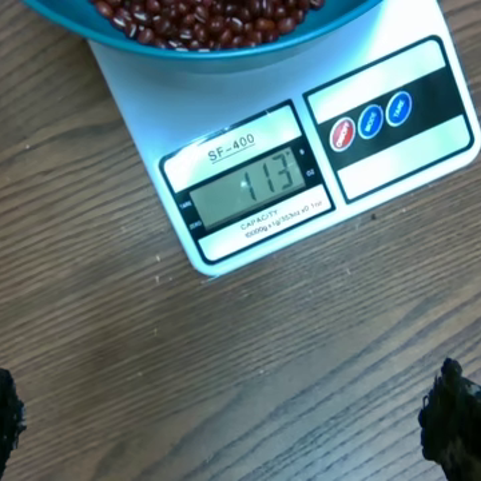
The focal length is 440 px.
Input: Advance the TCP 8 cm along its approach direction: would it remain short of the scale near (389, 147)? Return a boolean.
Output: True
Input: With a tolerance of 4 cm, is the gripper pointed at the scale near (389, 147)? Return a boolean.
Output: False
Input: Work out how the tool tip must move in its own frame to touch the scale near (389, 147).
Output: Right 7.5 cm / up 2.2 cm / forward 13.3 cm
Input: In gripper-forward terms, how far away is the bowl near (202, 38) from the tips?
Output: 11.6 cm
